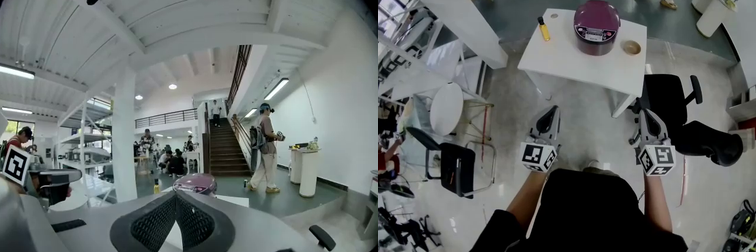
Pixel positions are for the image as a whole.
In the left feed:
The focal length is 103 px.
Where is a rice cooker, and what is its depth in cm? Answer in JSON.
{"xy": [194, 184], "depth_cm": 57.8}
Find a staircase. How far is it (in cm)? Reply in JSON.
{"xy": [226, 147], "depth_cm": 377.8}
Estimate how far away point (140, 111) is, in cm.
854.4
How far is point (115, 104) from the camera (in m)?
1.453
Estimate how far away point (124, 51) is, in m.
1.346
